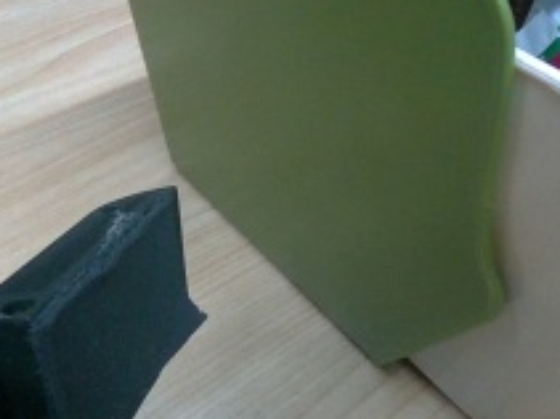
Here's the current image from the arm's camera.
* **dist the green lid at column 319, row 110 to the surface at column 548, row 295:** 6.2 centimeters
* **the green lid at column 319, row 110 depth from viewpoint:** 12.6 centimeters
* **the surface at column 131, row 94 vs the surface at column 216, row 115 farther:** The surface at column 131, row 94
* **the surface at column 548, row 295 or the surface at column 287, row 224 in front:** The surface at column 548, row 295
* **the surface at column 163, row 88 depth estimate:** 20.0 centimeters
